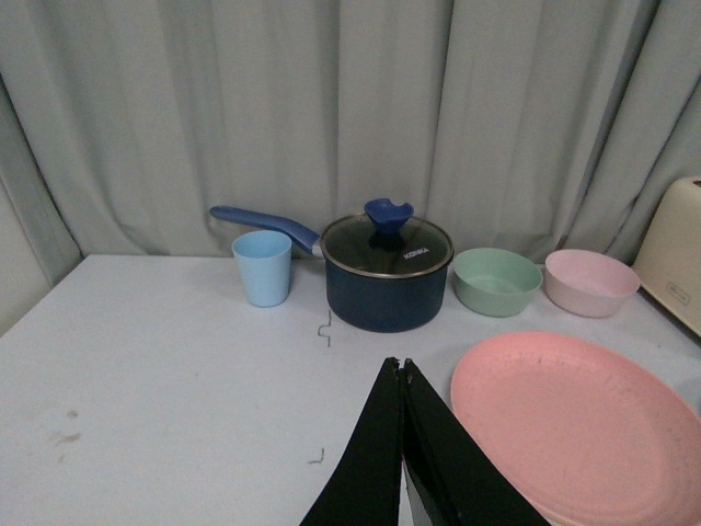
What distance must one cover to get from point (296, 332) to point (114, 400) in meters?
0.211

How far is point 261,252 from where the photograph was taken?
23.60 inches

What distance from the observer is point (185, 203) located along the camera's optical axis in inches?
24.27

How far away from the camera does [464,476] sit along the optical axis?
0.215 ft

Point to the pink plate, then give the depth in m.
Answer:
[581, 421], 0.426 m

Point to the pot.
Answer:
[386, 294]

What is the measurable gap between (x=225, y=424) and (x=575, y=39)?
1.867 feet

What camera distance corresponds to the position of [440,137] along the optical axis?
21.68 inches

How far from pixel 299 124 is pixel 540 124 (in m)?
0.308

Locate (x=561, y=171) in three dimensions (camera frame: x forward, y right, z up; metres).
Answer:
(0.586, 0.285, 0.132)

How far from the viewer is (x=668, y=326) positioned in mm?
572

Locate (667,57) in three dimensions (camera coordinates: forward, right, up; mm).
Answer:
(503, 369, 246)

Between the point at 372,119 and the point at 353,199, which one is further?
the point at 353,199

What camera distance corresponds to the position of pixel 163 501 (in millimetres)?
364

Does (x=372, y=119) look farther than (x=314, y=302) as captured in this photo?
No

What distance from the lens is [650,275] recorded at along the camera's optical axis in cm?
60.9

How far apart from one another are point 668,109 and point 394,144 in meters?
0.341

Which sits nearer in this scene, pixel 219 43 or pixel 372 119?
pixel 219 43

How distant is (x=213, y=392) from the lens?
46.3 cm
